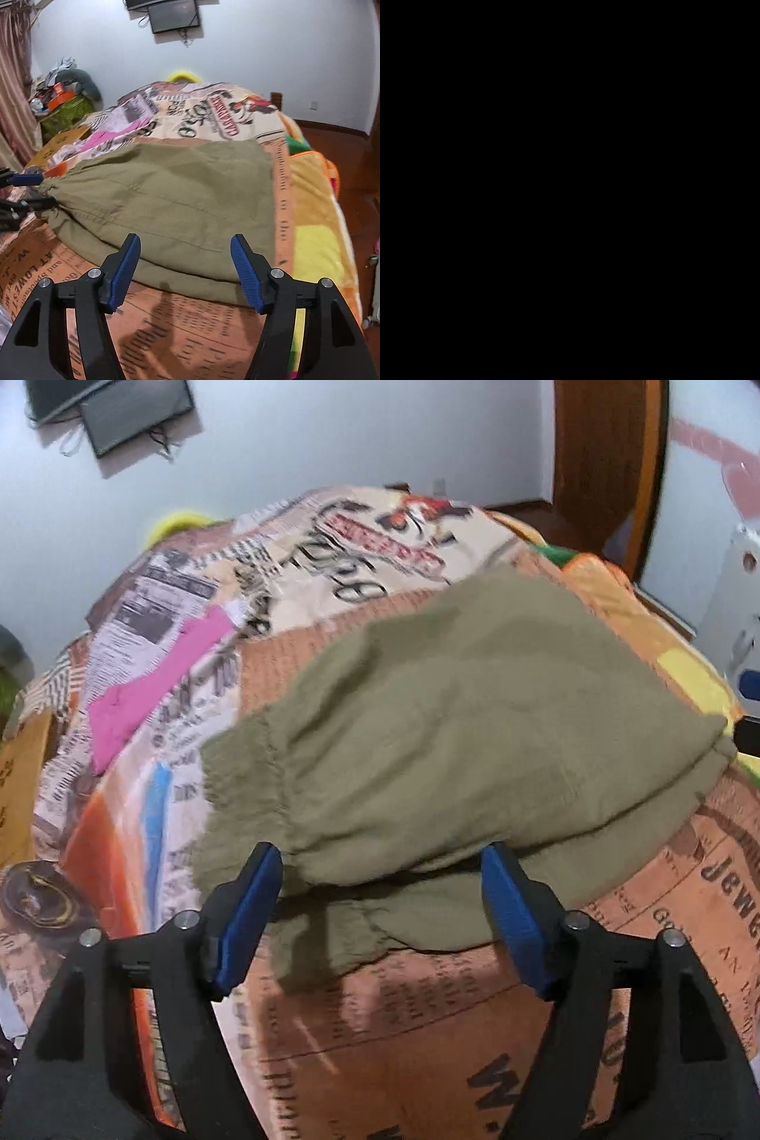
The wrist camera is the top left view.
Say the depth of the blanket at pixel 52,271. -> Looks like 13.7cm.
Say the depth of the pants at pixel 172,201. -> Looks like 24.9cm.
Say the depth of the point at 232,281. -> Looks like 16.0cm.
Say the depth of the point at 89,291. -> Looks like 5.9cm.
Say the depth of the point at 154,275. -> Looks like 16.4cm.
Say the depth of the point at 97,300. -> Looks like 5.7cm.
